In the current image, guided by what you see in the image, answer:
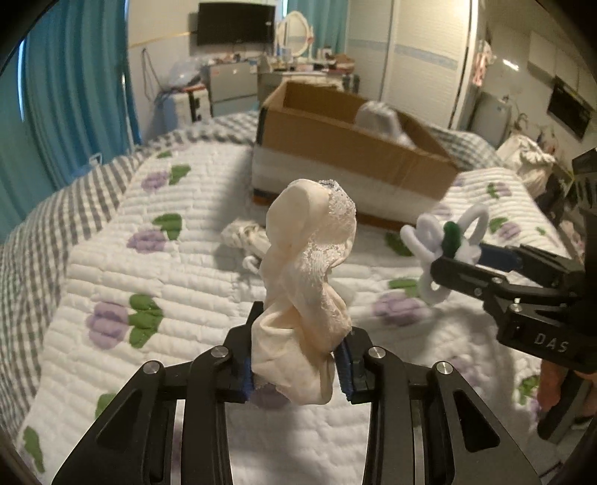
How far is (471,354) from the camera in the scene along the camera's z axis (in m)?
0.132

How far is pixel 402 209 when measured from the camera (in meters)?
0.234

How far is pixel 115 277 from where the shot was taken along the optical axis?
151 mm

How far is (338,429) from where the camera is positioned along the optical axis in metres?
0.117

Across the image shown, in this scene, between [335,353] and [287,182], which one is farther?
[287,182]

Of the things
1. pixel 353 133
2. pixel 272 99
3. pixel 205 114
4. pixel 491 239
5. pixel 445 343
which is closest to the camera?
pixel 445 343

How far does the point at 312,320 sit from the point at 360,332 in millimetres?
25

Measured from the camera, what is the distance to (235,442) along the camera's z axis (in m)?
0.105

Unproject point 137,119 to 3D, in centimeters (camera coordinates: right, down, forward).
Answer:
(-125.1, -104.4, 128.1)

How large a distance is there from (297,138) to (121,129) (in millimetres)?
1956

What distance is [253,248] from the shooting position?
0.184m

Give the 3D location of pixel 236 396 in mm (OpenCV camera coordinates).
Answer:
(-19, 46, 61)

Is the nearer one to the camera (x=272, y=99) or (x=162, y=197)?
(x=272, y=99)

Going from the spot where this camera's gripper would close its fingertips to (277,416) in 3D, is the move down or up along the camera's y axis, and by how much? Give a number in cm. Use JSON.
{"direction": "down", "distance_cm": 7.4}

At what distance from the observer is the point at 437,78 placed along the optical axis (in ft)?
4.483

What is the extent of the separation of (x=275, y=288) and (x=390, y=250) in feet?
0.613

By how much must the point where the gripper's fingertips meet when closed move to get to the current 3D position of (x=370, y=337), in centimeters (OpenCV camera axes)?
(5.9, 3.3, 3.6)

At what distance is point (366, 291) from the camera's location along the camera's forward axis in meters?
0.199

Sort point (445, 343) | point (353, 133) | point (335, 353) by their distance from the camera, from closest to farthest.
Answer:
point (335, 353), point (445, 343), point (353, 133)

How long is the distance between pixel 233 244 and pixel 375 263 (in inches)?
5.42

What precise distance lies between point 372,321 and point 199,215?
0.195 m

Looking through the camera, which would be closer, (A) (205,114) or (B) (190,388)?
(B) (190,388)

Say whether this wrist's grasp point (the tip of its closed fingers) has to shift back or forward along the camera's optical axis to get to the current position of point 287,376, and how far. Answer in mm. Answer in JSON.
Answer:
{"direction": "back", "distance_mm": 57}

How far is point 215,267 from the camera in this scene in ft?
0.619

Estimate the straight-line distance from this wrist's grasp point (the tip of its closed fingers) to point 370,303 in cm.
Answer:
8.9

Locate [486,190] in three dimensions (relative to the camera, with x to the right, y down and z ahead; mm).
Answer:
(369, -117, 321)
